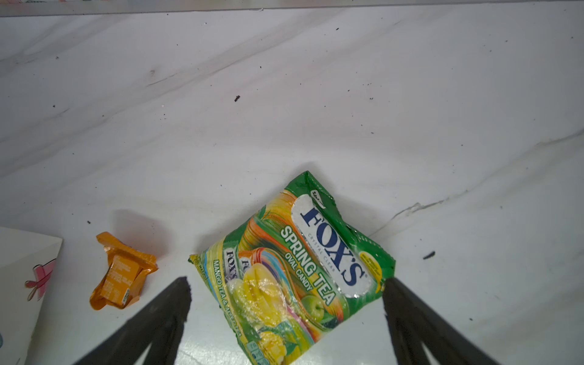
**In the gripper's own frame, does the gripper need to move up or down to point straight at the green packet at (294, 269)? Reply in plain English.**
In the gripper's frame, the vertical direction toward the green packet at (294, 269) is down.

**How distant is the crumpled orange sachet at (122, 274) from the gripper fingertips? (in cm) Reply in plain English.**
The gap between the jaw tips and the crumpled orange sachet at (122, 274) is about 20.6 centimetres.

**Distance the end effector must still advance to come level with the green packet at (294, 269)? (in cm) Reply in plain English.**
The green packet at (294, 269) lies ahead of the gripper tips, along the gripper axis, by 6.6 centimetres.

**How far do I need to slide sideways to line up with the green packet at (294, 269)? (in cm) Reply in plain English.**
The left/right gap between the gripper fingers and the green packet at (294, 269) measures 0.7 centimetres to the right.

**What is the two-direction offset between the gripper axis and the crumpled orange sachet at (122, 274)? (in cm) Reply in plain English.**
To line the gripper up with the crumpled orange sachet at (122, 274) in its own frame, it should move 16.7 centimetres to the left and 9.0 centimetres down.

